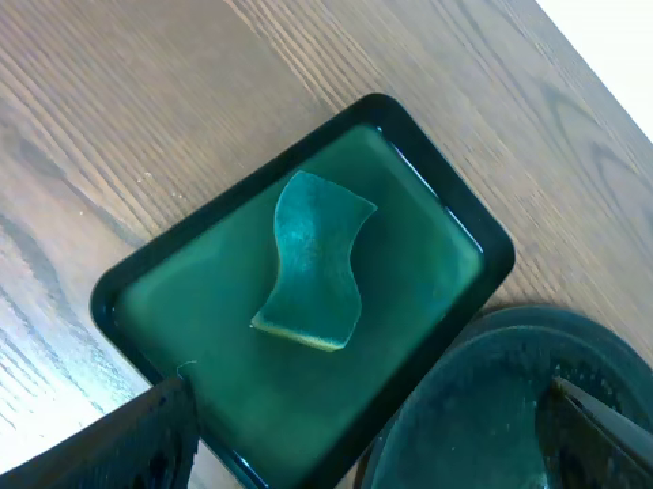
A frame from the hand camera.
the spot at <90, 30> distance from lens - 0.338 m
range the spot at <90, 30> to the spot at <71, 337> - 0.221 m
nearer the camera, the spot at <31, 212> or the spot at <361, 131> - the spot at <31, 212>
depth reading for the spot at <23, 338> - 0.278 m
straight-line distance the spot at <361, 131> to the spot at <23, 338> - 0.280 m
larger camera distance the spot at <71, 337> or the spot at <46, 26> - the spot at <46, 26>
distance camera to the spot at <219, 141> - 0.346 m
